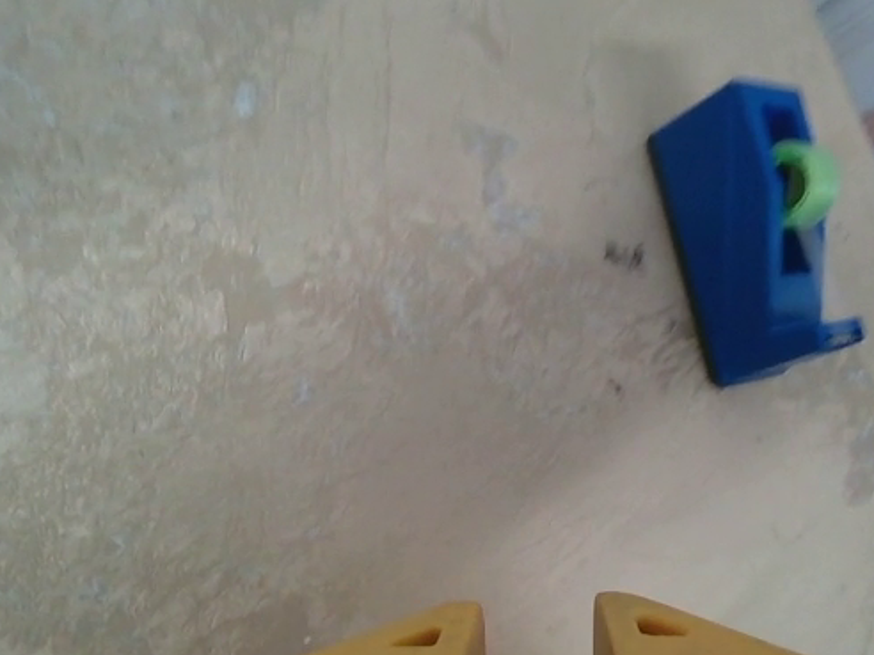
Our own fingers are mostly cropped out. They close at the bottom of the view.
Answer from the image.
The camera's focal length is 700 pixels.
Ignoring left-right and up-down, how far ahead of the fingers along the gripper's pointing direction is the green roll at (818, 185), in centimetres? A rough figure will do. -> 29 centimetres.
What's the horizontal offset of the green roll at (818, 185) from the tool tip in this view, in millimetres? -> Right by 144 millimetres.
